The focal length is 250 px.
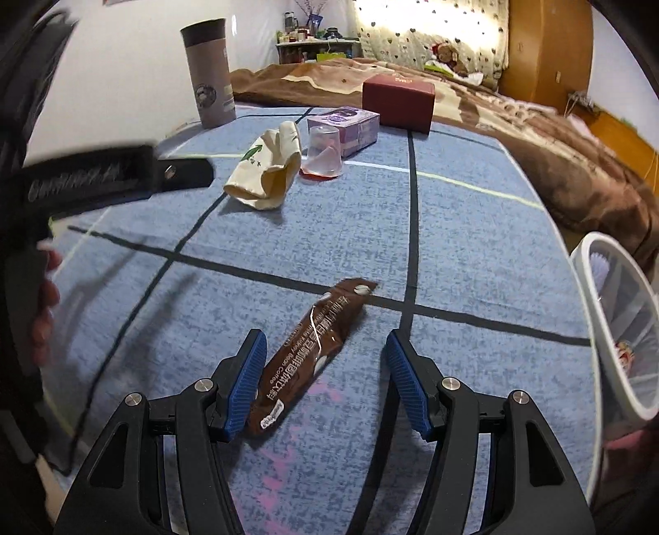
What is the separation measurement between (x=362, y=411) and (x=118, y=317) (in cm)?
16.2

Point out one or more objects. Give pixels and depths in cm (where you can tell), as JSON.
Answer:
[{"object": "white mesh trash basket", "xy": [618, 329]}, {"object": "blue checked tablecloth", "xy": [474, 247], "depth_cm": 15.8}, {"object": "brown coffee sachet", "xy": [315, 350], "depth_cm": 11.2}, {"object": "clear upturned plastic cup", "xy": [323, 152]}]

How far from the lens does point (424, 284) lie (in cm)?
14.1

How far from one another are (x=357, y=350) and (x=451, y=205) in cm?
14.9

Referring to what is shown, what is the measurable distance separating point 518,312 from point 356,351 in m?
0.109

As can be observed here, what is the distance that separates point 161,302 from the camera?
0.449 ft

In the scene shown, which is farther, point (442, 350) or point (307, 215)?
point (307, 215)

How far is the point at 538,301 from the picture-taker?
0.127 m

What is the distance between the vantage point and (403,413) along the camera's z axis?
0.320 feet

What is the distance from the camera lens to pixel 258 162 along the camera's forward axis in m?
0.202

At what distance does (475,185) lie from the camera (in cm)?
21.1

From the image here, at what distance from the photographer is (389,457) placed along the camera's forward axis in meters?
0.085

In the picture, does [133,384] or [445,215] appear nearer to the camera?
[133,384]

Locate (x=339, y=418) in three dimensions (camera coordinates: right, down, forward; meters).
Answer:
(0.007, 0.064, 0.098)

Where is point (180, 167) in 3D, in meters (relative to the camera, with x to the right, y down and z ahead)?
(-0.069, -0.051, 0.101)

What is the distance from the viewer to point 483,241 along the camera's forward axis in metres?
0.163

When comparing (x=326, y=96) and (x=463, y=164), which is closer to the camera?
(x=463, y=164)

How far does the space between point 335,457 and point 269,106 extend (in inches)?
25.79
